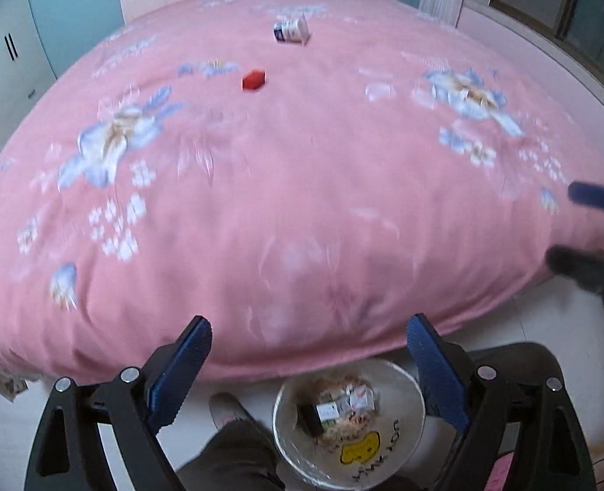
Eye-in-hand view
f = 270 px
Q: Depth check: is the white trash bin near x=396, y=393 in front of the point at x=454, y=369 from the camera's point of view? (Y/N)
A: N
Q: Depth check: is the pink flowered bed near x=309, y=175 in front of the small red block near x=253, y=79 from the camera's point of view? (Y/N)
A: Y
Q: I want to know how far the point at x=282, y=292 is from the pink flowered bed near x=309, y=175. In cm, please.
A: 11.2
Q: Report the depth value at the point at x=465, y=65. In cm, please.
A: 42.7
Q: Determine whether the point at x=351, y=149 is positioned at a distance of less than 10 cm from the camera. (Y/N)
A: N
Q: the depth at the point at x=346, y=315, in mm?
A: 238
